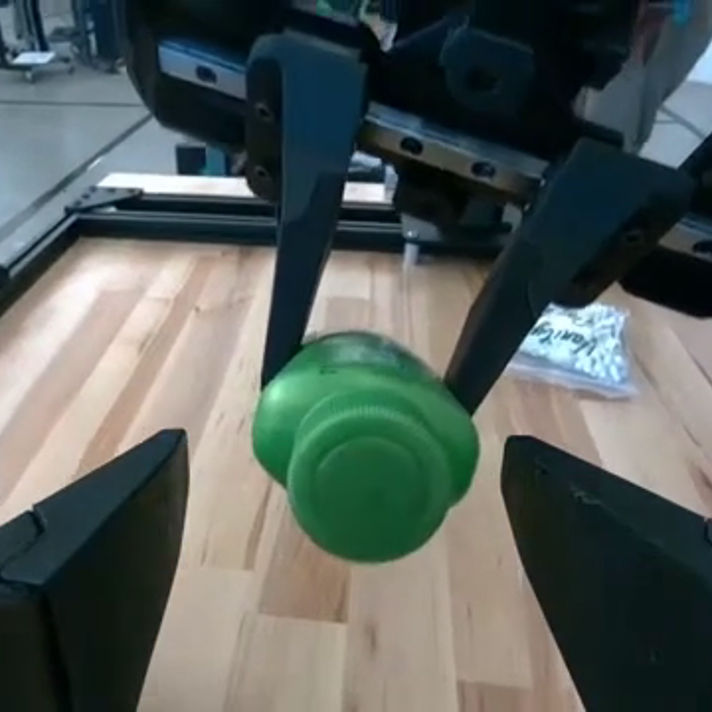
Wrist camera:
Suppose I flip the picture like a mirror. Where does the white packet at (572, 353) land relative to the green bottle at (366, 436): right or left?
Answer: left
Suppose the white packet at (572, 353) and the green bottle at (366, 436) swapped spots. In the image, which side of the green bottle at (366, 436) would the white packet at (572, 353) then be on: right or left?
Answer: left
